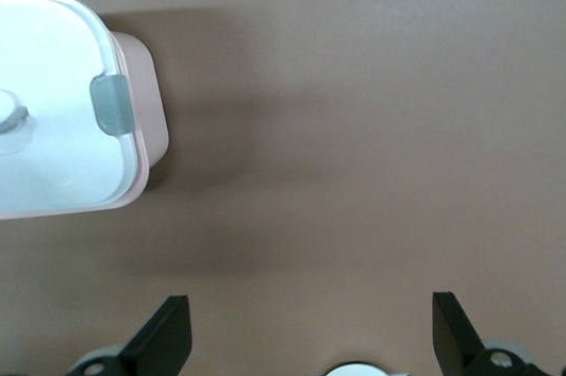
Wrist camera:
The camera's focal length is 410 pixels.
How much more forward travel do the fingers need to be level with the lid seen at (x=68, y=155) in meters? 0.324 m
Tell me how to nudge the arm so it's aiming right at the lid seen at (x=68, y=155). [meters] left: 0.306 m; up: 0.018 m
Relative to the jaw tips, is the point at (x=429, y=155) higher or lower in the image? higher
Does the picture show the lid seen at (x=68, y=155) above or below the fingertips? above
